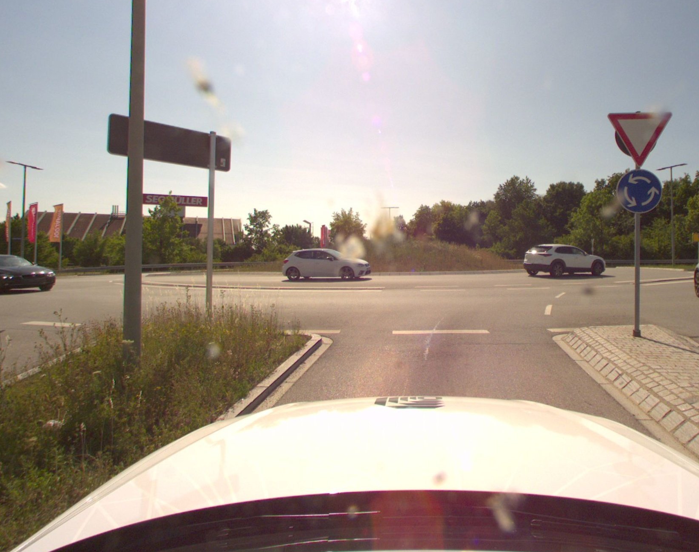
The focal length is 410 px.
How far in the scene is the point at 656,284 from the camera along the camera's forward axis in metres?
14.4

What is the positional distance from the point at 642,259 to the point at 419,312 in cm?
4298

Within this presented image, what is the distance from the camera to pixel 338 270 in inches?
740

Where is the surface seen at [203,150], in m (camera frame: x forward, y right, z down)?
(6.08, -2.04, -1.77)

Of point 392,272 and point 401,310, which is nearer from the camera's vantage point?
point 401,310

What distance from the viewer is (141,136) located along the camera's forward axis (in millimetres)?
5552

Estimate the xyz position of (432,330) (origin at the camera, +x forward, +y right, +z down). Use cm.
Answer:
(684, 139, 89)

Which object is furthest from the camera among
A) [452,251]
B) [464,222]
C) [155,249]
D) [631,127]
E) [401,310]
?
[464,222]

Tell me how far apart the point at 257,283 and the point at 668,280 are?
56.1ft

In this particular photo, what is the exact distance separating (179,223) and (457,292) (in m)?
46.7

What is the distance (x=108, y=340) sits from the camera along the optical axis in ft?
18.5

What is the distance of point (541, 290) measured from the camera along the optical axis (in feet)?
41.0

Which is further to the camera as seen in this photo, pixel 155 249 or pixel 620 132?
pixel 155 249

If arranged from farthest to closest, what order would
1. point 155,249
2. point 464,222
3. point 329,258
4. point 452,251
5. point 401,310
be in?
1. point 464,222
2. point 155,249
3. point 452,251
4. point 329,258
5. point 401,310

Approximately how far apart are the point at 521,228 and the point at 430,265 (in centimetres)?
3419

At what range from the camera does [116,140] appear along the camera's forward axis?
544 centimetres

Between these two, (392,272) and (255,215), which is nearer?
(392,272)

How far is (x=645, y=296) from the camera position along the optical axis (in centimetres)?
1059

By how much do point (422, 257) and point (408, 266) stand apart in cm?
212

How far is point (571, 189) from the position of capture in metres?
64.4

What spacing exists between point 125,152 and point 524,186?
7397 cm

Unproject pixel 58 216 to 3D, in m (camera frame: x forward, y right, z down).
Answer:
(48.30, -30.69, -6.50)

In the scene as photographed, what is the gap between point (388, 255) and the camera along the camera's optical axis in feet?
96.3
